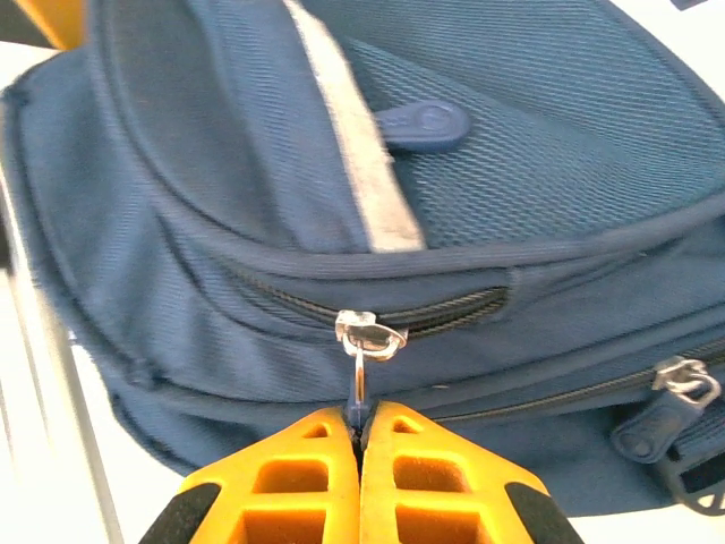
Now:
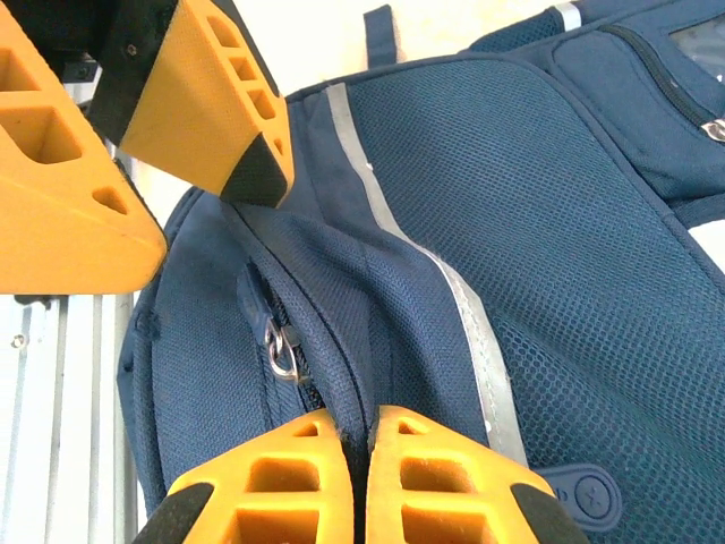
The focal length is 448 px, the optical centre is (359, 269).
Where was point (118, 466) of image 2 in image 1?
[72, 427]
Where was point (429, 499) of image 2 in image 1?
on the gripper
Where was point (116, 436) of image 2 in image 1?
[63, 401]
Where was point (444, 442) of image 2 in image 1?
on the gripper
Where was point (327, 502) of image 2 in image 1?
on the gripper
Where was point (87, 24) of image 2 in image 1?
out of view
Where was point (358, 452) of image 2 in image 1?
on the gripper
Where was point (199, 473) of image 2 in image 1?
on the gripper
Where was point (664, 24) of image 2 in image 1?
out of view
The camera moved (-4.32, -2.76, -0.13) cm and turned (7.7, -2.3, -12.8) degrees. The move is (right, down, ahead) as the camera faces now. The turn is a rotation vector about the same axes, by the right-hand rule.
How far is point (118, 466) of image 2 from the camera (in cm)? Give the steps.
Same point in image 1: (72, 427)
Lens distortion: small
Corrected for the turn = (72, 427) rotated by (-7.7, 2.3, 12.8) degrees = (49, 424)
Parallax in x = 49 - 118 = -69 px
Pixels from centre = 49 - 359 = -310 px
Depth = (focal length × move right - pixels from centre × move ahead) / parallax = (448 × (-4.32) - (-310) × (-0.13)) / (-69) = (-1935.36 - 40.3) / (-69) = -1975.66 / (-69) = 28.6 cm
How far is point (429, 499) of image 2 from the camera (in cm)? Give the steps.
Same point in image 1: it moves with the camera, so can't triangulate
Depth by eye ≈ 6.0 cm
